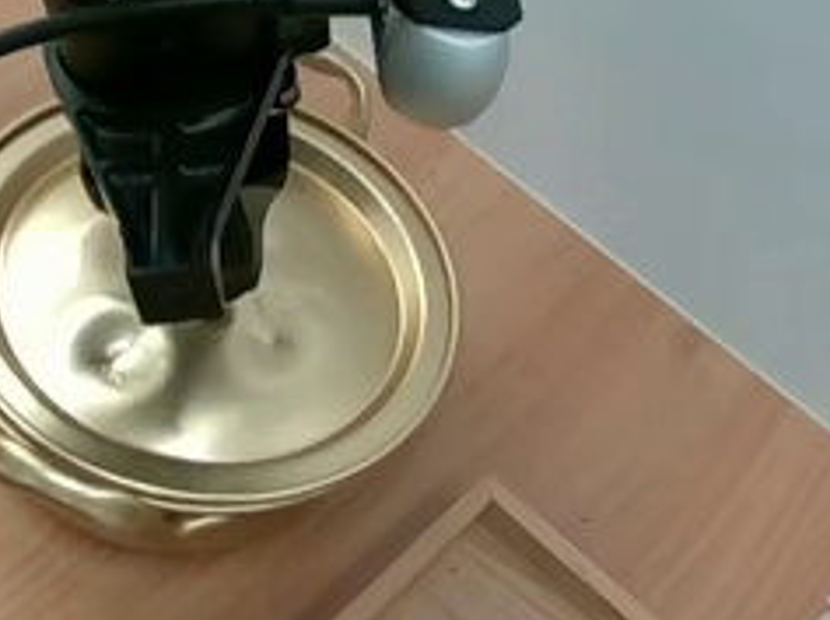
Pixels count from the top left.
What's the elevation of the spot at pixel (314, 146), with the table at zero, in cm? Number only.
7.7
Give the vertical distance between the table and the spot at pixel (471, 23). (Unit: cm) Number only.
23.8
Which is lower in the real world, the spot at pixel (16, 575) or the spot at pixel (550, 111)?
spot at pixel (16, 575)
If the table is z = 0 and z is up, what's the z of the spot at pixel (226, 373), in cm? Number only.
7.1
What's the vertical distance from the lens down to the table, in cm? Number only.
41.3
